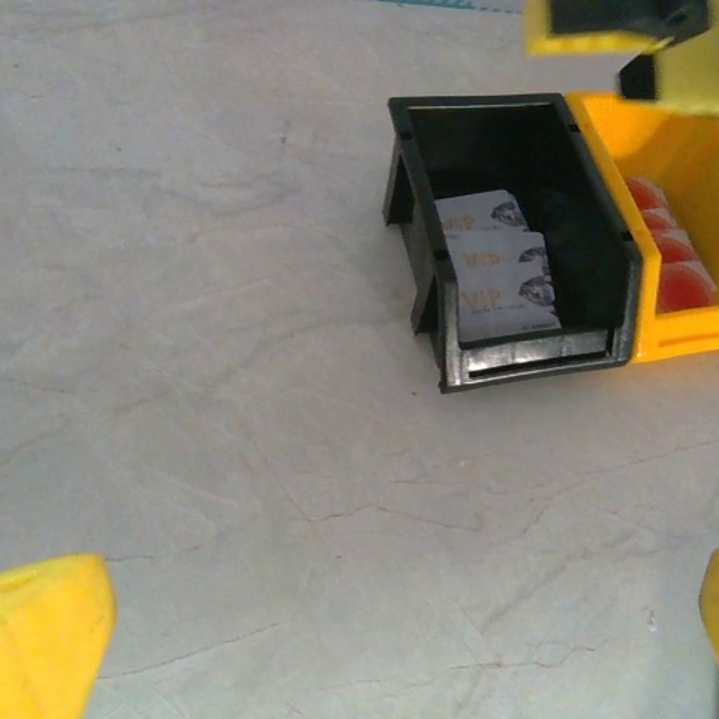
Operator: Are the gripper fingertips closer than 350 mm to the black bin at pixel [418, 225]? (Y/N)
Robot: Y
